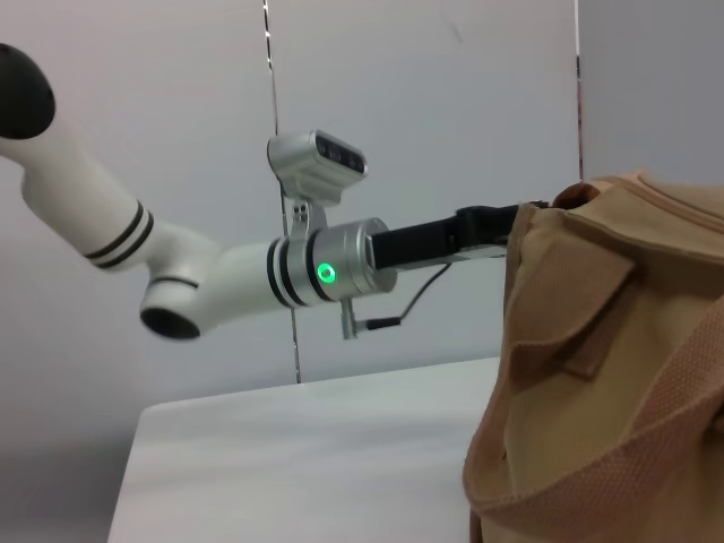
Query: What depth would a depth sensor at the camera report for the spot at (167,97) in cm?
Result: 80.2 cm.
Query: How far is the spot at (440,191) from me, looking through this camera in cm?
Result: 87.3 cm.
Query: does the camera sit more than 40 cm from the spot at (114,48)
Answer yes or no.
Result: Yes.
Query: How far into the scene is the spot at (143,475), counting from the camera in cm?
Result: 61.9 cm.
